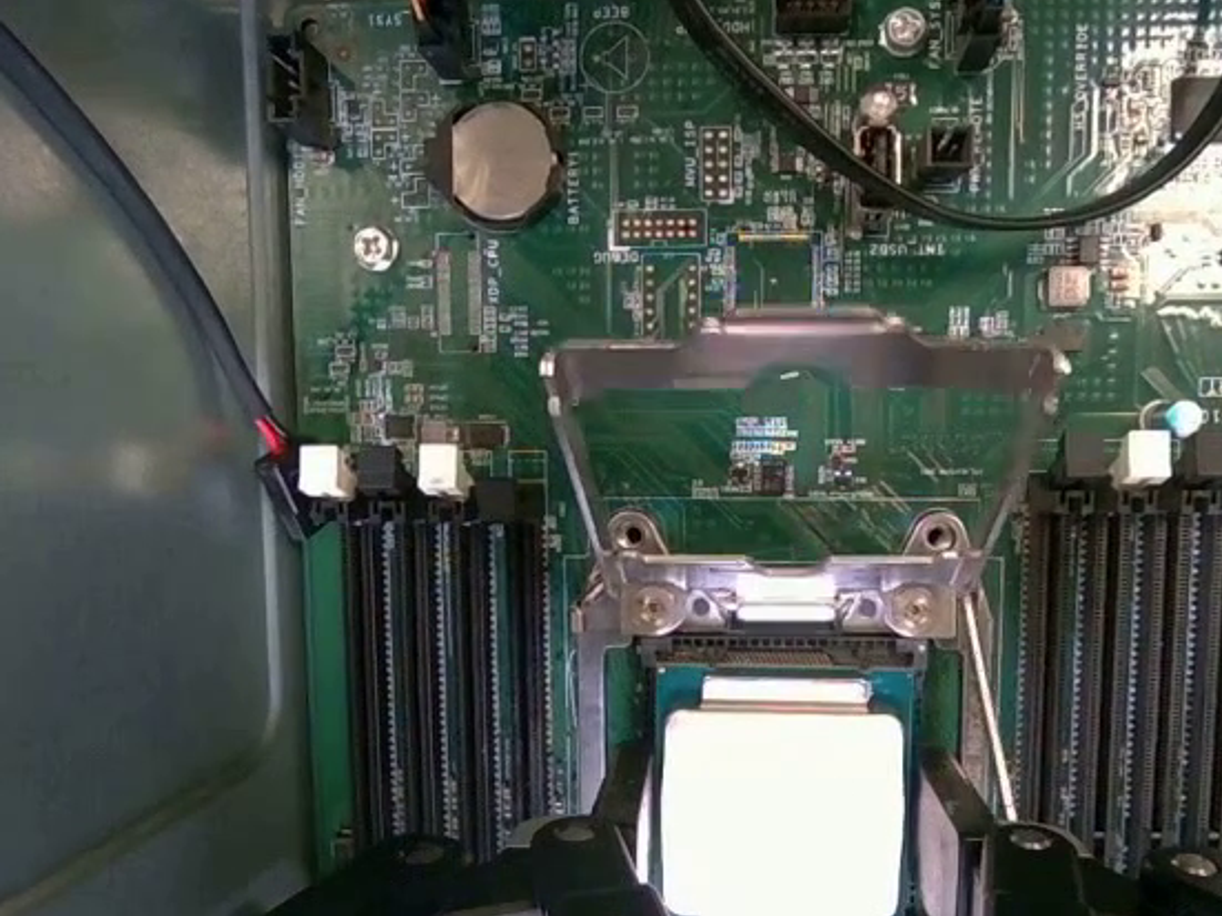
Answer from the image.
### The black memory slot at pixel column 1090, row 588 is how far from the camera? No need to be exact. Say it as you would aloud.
Sixteen centimetres.

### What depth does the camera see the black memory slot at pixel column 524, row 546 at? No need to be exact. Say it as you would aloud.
Sixteen centimetres.

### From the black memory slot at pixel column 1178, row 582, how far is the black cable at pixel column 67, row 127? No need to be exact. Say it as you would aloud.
Eighteen centimetres.

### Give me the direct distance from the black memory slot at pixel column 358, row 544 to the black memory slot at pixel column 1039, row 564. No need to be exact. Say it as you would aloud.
Twelve centimetres.

